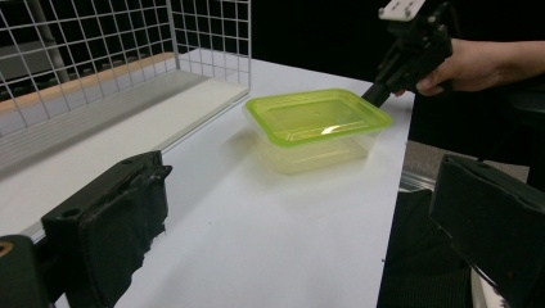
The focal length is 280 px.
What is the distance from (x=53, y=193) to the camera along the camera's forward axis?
245 millimetres

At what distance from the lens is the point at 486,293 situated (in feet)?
0.67

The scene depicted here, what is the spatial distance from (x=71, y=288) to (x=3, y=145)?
0.34 metres

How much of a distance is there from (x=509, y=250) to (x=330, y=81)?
508mm

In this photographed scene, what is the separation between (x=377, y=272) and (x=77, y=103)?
424 mm

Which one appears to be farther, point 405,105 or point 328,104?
point 405,105

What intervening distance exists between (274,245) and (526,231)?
0.18 m

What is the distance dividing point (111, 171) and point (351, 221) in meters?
0.22

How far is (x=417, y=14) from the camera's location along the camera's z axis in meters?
0.32

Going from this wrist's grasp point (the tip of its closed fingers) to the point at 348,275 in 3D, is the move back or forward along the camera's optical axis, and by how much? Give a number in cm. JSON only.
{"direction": "forward", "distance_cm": 9.6}

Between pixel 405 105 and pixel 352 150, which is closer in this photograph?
pixel 352 150

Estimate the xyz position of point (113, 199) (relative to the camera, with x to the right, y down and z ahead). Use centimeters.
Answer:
(-4.0, 1.1, 6.9)

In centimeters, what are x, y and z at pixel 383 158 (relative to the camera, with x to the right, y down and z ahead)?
(13.5, 0.5, 33.8)

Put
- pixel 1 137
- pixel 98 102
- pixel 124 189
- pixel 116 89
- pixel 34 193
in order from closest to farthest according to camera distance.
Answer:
pixel 124 189
pixel 34 193
pixel 1 137
pixel 98 102
pixel 116 89

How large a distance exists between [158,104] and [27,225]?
223mm

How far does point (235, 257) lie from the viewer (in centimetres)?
21.8

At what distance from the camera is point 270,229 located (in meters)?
0.24

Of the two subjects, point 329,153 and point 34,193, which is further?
point 329,153

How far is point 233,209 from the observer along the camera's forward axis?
10.20 inches

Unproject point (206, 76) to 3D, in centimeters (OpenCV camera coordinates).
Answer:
(-11.7, -13.8, 49.3)

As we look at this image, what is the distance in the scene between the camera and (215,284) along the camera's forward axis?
19.9cm

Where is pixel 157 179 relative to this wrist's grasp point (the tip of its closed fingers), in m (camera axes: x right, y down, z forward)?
(-0.046, 0.000, -0.027)

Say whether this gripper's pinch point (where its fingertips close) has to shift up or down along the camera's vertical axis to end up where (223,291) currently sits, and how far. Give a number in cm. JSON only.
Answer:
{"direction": "down", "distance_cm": 8.9}

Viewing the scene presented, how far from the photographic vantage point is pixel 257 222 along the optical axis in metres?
0.25

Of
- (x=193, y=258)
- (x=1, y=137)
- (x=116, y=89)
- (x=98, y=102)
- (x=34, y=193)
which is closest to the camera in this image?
(x=193, y=258)

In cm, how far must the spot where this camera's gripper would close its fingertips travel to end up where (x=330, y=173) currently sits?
20.3

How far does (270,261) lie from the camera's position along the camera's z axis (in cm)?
21.7
